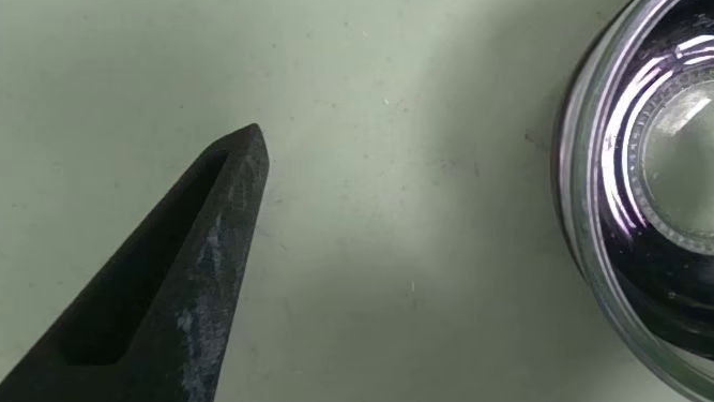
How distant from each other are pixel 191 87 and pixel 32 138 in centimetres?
3.8

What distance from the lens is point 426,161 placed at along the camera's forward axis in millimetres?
149

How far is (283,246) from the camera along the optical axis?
0.514ft

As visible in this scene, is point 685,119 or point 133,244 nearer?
point 133,244

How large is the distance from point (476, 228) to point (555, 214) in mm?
17

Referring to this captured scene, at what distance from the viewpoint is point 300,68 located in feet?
0.500

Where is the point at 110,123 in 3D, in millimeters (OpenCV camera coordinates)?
(-53, -17, 161)

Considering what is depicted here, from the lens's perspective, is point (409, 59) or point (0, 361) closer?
point (409, 59)

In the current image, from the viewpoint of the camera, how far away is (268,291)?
0.519ft

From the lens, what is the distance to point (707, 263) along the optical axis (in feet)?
0.421

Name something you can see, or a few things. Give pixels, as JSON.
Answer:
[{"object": "clear glass cup", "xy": [710, 168]}]

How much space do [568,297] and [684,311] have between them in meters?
0.029

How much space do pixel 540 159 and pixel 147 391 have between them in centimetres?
9.3

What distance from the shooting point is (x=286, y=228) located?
0.156 m

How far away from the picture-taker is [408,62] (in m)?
0.148

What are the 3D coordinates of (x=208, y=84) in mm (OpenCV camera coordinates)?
(-31, -26, 156)

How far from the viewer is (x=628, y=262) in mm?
125
